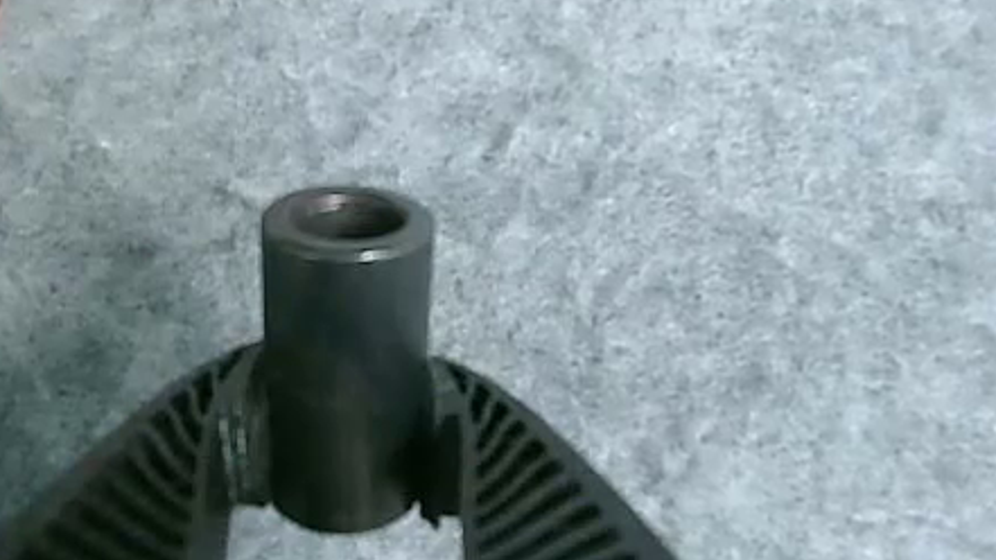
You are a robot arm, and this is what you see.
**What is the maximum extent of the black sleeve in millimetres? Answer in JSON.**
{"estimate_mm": 41}

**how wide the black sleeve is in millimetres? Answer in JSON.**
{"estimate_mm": 18}

